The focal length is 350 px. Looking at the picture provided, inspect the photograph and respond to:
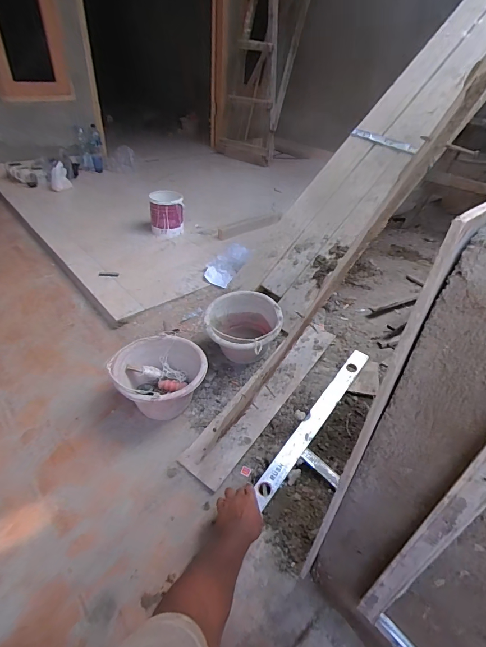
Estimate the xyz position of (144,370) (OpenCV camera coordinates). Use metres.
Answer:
(-0.291, 0.139, 1.025)

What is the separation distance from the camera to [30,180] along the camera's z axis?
2201 millimetres

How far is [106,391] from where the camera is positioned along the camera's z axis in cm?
109.1

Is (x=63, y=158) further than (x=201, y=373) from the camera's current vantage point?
Yes

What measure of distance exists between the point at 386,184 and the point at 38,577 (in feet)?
4.82

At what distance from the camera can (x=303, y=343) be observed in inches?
45.08

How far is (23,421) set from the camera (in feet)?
3.26

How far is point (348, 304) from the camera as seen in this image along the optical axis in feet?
4.74

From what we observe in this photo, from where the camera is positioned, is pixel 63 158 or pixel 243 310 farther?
pixel 63 158

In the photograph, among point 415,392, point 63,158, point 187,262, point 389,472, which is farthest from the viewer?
point 63,158

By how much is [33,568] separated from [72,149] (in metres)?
2.56

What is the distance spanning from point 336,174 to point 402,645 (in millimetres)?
1353

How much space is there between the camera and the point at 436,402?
0.35 metres

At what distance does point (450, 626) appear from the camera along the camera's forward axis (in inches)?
18.08

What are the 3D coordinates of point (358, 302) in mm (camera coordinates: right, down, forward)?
(492, -89, 1471)

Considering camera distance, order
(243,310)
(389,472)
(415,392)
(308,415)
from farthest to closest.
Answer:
(243,310), (308,415), (389,472), (415,392)

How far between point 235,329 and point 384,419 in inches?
32.68

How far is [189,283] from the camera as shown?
4.946 feet

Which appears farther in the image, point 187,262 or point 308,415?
point 187,262

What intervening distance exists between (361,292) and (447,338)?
1.29 metres

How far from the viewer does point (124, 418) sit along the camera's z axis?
40.58 inches

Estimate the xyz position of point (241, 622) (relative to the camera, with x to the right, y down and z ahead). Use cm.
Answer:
(-0.3, 58.0, 67.3)

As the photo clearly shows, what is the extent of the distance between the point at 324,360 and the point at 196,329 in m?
0.49
